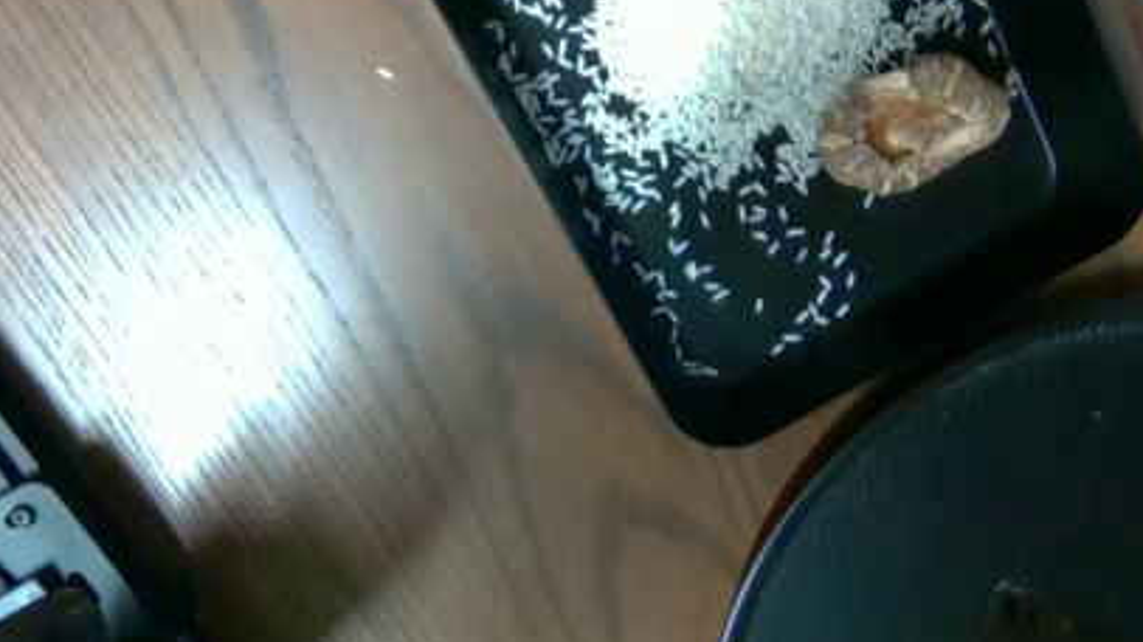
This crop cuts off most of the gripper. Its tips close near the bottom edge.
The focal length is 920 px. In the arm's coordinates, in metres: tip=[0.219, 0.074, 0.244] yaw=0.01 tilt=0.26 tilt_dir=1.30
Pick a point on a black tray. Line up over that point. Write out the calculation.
Black tray: at (952, 243)
Spot straight below the gripper: (490, 263)
Gap right in the picture ≈ 0.176 m
Gap up in the picture ≈ 0.009 m
Picture right, in the arm's axes = (cos(yaw), sin(yaw)) = (cos(0.01), sin(0.01)) = (1.000, 0.010)
Picture up, in the arm's axes = (-sin(yaw), cos(yaw)) = (-0.010, 1.000)
Move = gap right × picture right + gap up × picture up = 0.176 × (1.000, 0.010) + 0.009 × (-0.010, 1.000) = (0.176, 0.011) m
New position = tip + move = (0.219, 0.074) + (0.176, 0.011) = (0.395, 0.085) m
Length of the move = √(0.176² + 0.011²) = 0.176 m
Lined up before moving (within 0.02 m)? 0.176 ≥ 0.02, so no
